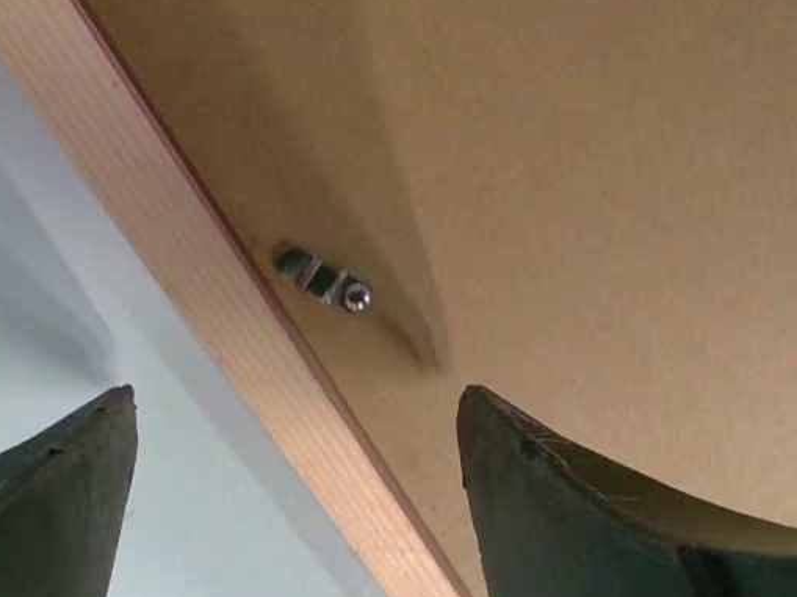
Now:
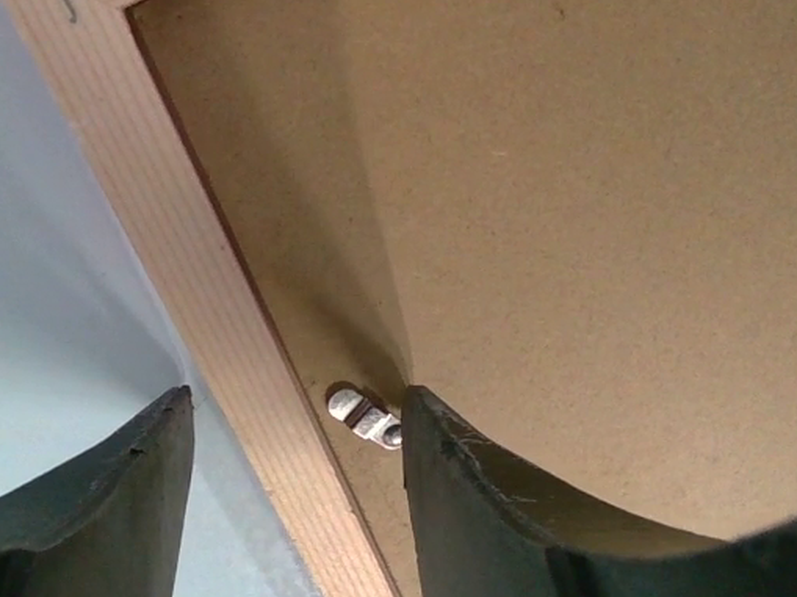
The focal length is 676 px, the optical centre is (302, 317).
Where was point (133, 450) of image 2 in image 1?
on the gripper
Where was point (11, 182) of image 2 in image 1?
out of view
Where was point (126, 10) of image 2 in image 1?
out of view
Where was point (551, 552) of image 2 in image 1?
on the gripper
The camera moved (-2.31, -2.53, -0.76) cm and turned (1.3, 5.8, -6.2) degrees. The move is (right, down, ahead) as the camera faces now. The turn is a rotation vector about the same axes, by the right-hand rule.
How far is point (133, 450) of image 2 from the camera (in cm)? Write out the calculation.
Match in image 1: it moves with the camera, so can't triangulate
Estimated depth ≈ 10.4 cm
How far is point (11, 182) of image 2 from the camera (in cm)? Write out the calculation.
Match in image 1: out of view, so can't triangulate
Estimated depth ≈ 12.6 cm
